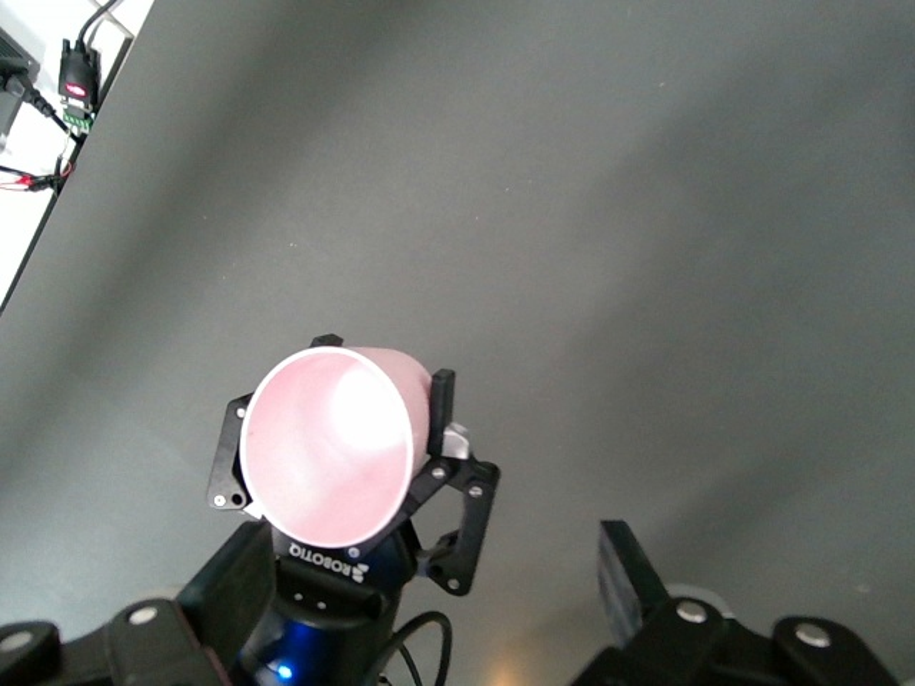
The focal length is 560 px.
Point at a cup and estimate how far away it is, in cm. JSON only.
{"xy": [330, 443], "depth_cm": 25.5}
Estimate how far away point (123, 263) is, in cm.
67.0
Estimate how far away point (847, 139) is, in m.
0.48
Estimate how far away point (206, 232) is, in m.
0.63
